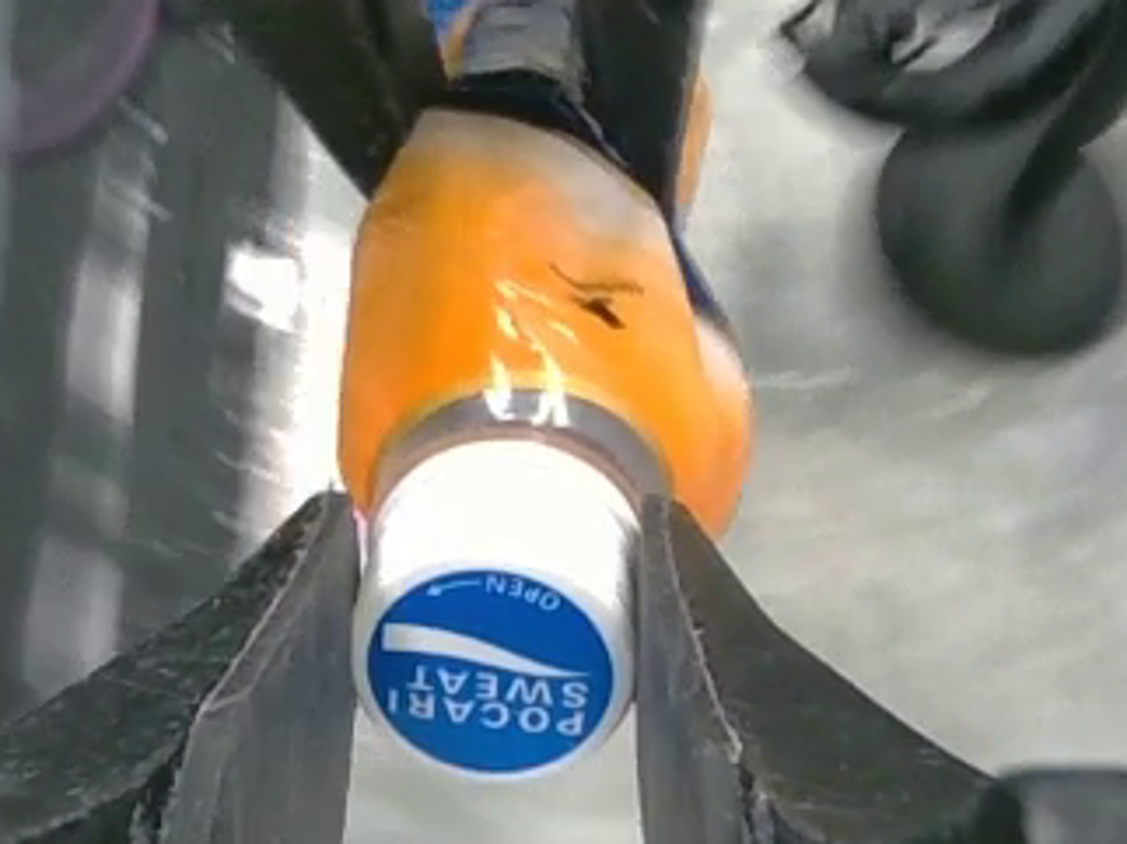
Question: Please say whether the blue label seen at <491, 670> is narrow enough for gripper fingers that open to 5 centimeters.
Answer: yes

Question: The cap seen at <498, 572> is the goal: which vertical direction on screen gets the orange bottle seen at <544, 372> there?
Answer: down

Question: For reaching the orange bottle, does the blue label go up or down in the picture?
Answer: up

